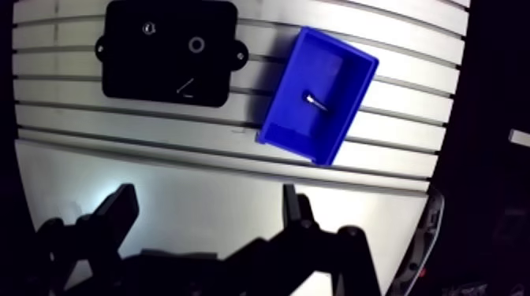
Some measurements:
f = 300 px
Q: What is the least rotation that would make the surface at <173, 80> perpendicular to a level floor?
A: approximately 89 deg
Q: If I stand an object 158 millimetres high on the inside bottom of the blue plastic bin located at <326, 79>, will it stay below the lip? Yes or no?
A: no
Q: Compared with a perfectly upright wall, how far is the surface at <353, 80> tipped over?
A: approximately 7 deg
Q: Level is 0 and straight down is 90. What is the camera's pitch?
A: approximately 72 deg
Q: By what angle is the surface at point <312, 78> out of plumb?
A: approximately 88 deg
